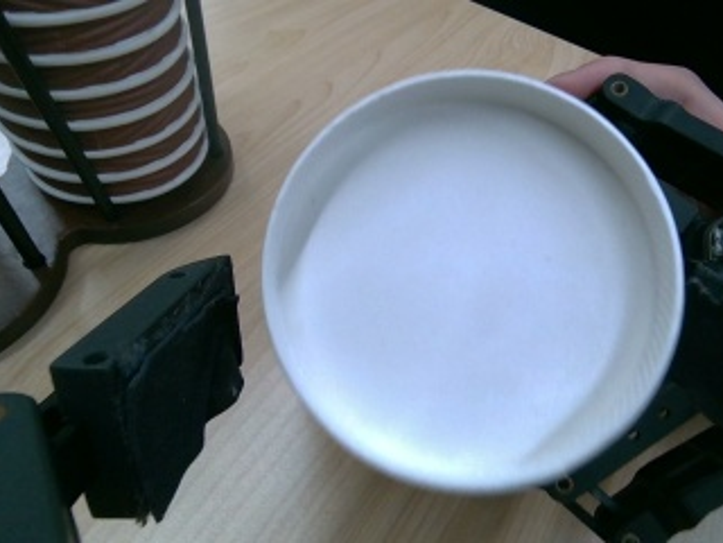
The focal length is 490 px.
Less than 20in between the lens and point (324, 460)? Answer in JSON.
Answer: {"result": true}
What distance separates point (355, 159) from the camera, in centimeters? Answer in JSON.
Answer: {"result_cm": 8.7}
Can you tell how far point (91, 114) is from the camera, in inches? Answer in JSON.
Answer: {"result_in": 8.0}
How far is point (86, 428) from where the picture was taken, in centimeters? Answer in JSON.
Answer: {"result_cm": 6.7}
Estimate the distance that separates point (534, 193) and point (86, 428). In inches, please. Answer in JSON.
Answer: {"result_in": 3.2}
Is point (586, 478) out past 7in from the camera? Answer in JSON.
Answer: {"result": false}
